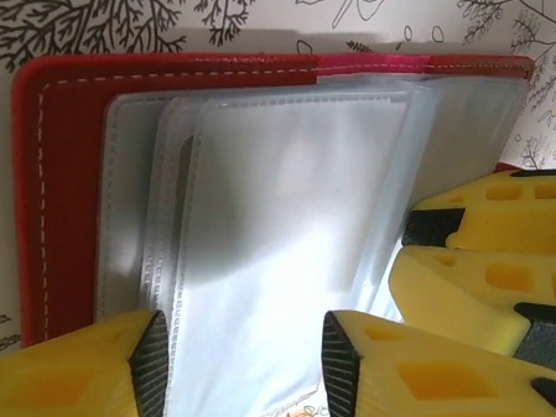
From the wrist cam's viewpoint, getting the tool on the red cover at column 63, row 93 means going up.
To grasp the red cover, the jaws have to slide left.
